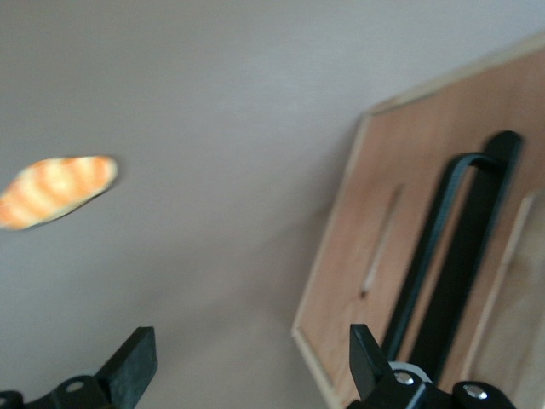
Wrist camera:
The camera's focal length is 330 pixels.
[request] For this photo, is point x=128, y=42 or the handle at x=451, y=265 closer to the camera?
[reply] the handle at x=451, y=265
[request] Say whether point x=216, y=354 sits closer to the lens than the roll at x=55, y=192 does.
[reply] no
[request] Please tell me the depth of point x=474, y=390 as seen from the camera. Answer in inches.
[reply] roughly 3.7 in
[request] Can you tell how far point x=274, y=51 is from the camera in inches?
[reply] roughly 16.9 in
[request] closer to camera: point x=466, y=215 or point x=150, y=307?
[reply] point x=466, y=215
